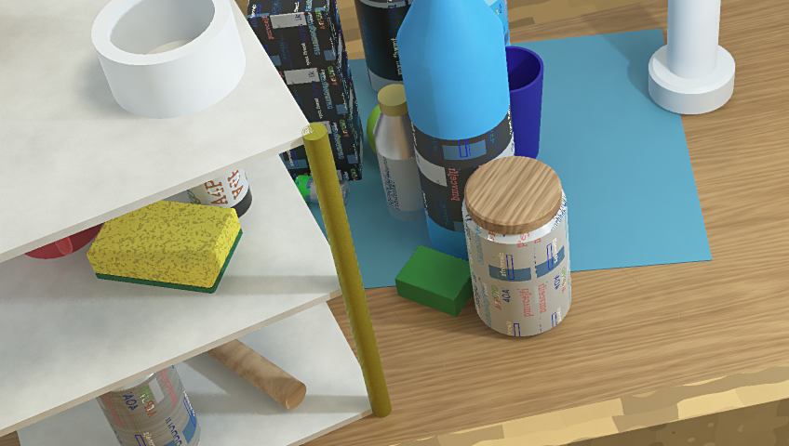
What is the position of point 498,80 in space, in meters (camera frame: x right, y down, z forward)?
(0.085, -0.117, 1.043)

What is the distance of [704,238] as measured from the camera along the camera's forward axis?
1159 mm

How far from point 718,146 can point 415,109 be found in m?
0.35

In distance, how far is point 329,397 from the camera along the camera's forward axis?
1084mm

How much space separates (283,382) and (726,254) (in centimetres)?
41.4

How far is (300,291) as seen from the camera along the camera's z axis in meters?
0.96

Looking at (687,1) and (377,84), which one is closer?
(687,1)

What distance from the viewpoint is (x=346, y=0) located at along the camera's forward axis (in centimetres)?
276.7

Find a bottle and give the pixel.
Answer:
(397,155)

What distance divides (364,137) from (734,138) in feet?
1.22

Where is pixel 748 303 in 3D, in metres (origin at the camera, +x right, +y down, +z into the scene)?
(0.308, 0.070, 1.103)

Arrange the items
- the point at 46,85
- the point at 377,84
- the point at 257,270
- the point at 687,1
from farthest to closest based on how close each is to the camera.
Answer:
the point at 377,84 > the point at 687,1 > the point at 257,270 > the point at 46,85

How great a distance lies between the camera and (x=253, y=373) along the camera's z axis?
1084 mm

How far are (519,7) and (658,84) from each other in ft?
4.71

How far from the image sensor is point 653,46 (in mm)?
1353

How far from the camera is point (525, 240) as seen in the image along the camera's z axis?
39.99 inches

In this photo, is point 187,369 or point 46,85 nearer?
point 46,85

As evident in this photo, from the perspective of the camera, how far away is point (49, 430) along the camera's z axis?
110.0cm
